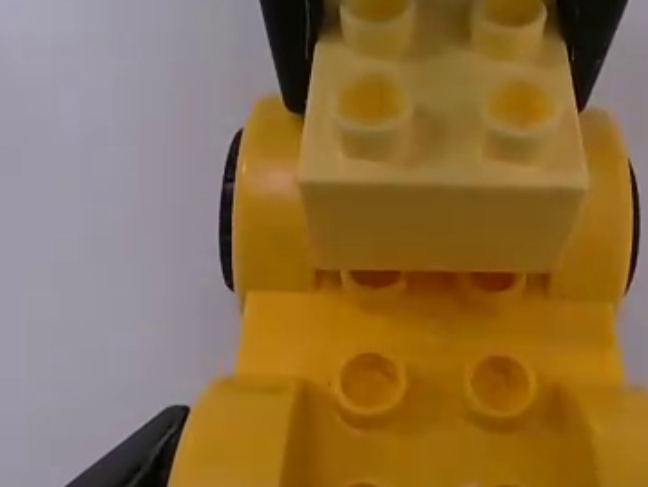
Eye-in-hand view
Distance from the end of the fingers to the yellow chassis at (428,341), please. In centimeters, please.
1.4 centimeters

